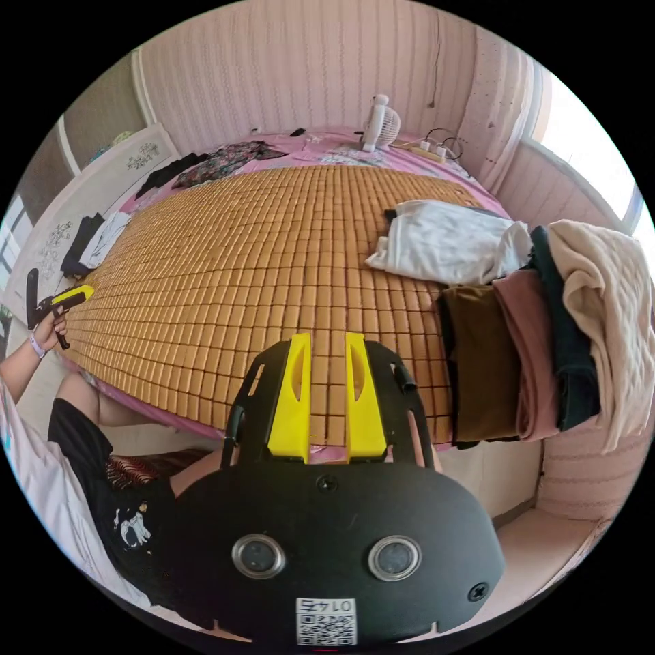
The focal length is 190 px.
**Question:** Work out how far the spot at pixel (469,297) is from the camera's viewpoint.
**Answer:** Looks like 226 mm.

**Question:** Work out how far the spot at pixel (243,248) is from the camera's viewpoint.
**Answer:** Looks like 340 mm.

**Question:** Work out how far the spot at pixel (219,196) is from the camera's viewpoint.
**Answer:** Looks like 470 mm.

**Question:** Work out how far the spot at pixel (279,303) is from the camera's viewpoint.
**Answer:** Looks like 285 mm.

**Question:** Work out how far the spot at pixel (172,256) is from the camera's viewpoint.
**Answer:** Looks like 367 mm.

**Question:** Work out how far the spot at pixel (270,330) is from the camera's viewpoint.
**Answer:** Looks like 267 mm.

